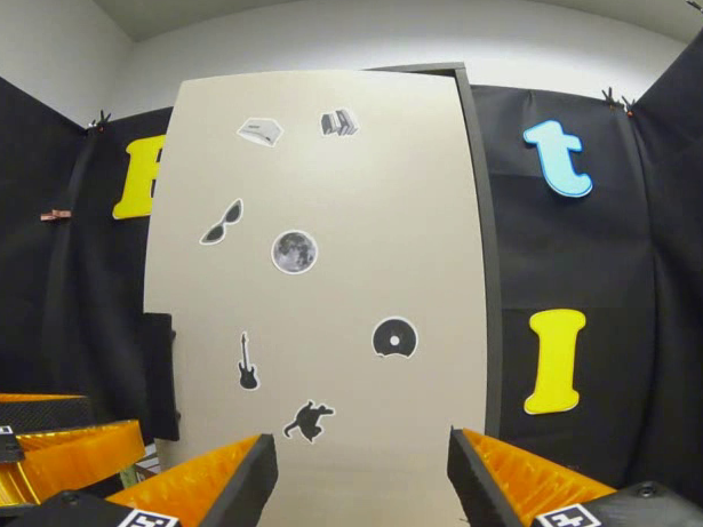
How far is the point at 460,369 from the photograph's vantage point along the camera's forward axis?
1.096ft

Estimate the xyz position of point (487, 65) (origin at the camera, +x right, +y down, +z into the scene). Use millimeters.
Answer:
(522, -872, 1163)

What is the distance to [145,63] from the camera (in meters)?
1.420

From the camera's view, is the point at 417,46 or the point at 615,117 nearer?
the point at 615,117

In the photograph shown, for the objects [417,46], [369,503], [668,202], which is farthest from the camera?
[417,46]

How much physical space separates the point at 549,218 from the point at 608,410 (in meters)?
0.621

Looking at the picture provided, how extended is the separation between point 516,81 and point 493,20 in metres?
0.568

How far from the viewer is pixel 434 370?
0.335 meters

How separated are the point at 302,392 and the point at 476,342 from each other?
0.178 metres

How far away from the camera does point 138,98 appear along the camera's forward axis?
1372 millimetres

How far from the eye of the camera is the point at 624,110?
855 mm

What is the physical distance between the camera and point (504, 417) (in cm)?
78.8

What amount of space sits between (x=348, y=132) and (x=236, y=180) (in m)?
0.138

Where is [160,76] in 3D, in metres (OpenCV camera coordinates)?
(-0.924, -1.033, 1.388)

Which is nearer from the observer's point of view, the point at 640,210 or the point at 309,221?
the point at 309,221

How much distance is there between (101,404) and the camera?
79.4cm

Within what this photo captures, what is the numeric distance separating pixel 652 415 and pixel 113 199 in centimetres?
171.8

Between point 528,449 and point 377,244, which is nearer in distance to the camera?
point 377,244

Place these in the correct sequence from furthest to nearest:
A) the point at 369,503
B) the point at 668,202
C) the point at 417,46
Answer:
the point at 417,46 → the point at 668,202 → the point at 369,503

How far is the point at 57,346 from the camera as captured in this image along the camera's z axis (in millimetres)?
815

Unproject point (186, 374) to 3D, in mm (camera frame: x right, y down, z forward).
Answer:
(-171, 130, 339)

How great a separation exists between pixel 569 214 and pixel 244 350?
2.846ft

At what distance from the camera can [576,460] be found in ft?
2.408
